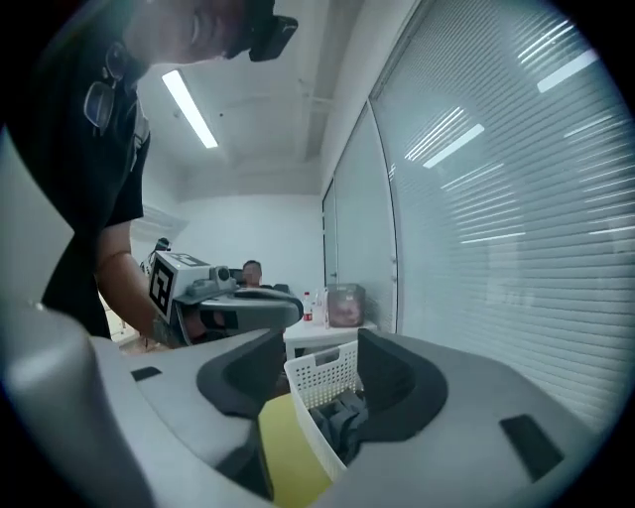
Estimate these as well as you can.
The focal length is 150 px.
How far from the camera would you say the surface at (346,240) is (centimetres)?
145.0 cm

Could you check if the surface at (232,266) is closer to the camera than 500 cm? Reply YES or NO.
YES

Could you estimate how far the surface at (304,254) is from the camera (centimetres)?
261.2 cm

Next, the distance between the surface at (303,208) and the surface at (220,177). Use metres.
1.863 m

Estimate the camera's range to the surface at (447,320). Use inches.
16.3 in

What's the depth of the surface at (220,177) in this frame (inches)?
99.5 in

